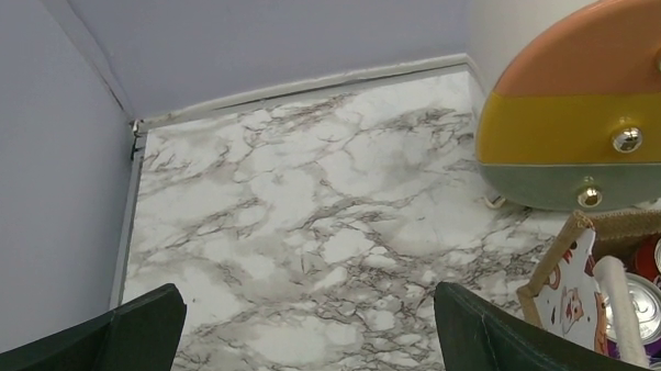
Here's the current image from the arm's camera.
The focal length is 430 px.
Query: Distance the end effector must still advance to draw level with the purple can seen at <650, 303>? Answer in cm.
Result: ~7.4 cm.
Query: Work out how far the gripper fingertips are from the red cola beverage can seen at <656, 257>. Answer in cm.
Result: ~29.9 cm.
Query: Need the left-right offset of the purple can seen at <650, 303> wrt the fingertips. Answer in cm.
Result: Right 23.5 cm.
